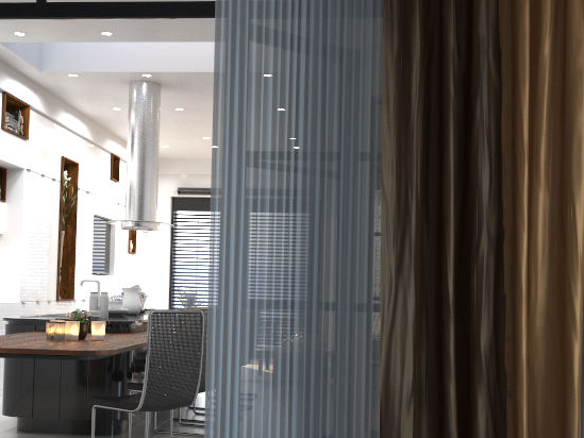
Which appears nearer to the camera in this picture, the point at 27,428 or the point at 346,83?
the point at 346,83

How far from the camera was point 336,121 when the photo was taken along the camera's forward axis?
2.98m

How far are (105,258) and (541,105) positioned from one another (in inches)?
451

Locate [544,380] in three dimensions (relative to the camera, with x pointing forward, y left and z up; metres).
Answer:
(2.82, -0.75, -0.48)

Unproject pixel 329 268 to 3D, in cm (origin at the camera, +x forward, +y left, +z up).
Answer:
(296, -12, -16)

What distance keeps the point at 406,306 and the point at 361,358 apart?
26 cm

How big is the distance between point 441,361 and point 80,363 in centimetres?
476

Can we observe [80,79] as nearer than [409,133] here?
No

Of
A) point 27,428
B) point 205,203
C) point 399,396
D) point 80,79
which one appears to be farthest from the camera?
point 205,203

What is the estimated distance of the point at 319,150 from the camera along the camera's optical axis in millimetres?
2973

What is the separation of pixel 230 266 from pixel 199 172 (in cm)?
1310

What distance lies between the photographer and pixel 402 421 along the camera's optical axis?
2.73 m

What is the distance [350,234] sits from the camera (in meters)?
2.94

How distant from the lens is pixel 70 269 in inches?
467

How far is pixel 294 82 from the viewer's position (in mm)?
2996

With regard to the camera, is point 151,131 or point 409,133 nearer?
point 409,133

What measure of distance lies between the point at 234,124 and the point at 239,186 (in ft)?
0.64

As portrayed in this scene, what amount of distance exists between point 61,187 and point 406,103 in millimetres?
9028

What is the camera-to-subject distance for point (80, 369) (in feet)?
23.0

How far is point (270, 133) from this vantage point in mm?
2991

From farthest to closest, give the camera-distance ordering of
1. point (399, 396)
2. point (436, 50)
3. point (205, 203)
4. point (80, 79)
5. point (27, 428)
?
point (205, 203) → point (80, 79) → point (27, 428) → point (436, 50) → point (399, 396)

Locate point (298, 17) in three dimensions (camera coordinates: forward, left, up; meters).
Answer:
(3.04, -0.02, 0.64)

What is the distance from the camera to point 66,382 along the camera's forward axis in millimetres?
7024
